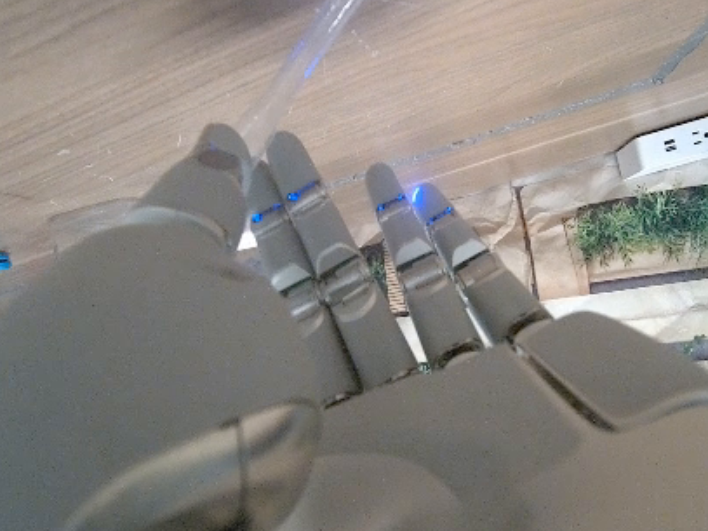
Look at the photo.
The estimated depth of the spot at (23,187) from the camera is 28.5cm.
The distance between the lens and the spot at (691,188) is 54.0cm.
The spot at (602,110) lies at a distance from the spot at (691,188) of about 29.7cm.
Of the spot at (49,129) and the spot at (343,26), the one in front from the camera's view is the spot at (343,26).
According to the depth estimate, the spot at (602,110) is 38.2cm from the camera.
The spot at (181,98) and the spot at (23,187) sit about 14.6cm from each other.
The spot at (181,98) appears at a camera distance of 22.2cm.
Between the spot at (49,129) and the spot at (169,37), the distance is 9.8cm.
